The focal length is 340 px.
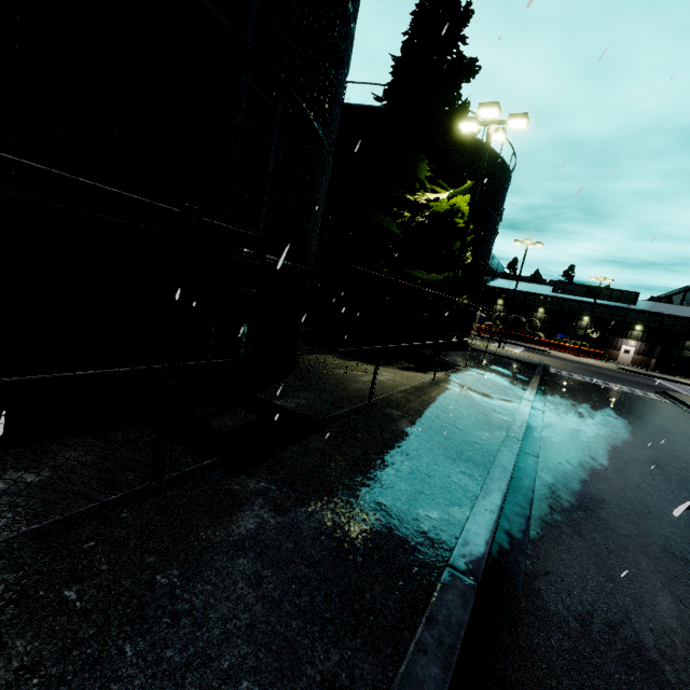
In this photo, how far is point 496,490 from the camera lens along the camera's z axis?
17.1 feet

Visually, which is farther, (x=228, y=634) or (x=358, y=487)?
(x=358, y=487)

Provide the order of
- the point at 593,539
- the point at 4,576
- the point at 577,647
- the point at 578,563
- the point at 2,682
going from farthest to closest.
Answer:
the point at 593,539 > the point at 578,563 > the point at 577,647 > the point at 4,576 > the point at 2,682

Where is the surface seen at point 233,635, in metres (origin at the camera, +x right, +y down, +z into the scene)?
(-0.91, 2.38, 2.83)

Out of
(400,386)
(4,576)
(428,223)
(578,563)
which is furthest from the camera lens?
(428,223)

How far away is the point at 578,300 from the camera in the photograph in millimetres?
51125

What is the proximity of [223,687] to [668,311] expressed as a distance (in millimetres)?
65630

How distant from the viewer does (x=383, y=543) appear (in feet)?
14.0

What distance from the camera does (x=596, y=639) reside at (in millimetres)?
3322

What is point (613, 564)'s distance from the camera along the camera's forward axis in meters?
4.50

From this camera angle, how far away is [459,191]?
15.5 metres

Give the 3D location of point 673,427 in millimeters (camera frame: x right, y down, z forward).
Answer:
(13062, 3282, 13727)

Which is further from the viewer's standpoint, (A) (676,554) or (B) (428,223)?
(B) (428,223)

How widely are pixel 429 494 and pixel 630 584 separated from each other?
8.45 ft

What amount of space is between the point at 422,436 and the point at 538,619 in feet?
14.1

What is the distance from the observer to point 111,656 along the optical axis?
247 cm

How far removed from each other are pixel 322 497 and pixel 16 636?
9.59ft

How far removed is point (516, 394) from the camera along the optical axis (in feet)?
48.6

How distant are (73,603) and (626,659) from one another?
4.81 m

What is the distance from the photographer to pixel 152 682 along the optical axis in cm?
240

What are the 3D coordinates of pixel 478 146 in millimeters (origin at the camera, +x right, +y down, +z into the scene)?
(7538, -11261, 19531)

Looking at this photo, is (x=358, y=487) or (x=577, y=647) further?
(x=358, y=487)

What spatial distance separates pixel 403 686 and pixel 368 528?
2058 millimetres
